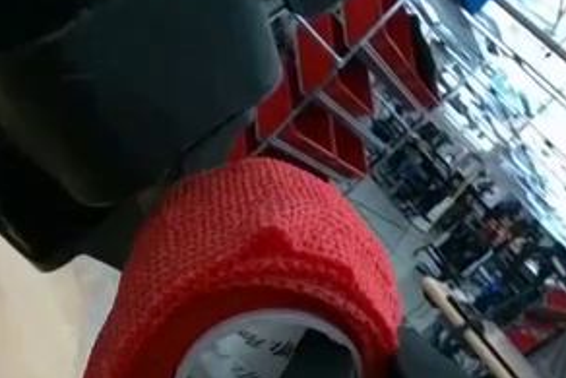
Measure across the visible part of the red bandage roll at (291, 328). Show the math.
Physical size ≈ 4.4 cm
Opposite edges: (115, 303), (397, 344)
Size in pixels = √((397 - 115)² + (344 - 303)²) = 285 px
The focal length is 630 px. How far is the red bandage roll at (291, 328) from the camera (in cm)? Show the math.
Depth = focal length · physical size / size in pixels = 630 · 4.4 / 285 = 9.7 cm
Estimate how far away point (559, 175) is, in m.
3.939
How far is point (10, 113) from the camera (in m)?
0.102
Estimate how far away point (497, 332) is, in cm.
275.4
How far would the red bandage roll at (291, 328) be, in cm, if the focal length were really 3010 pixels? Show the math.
Depth = focal length · physical size / size in pixels = 3010 · 4.4 / 285 = 46.5 cm
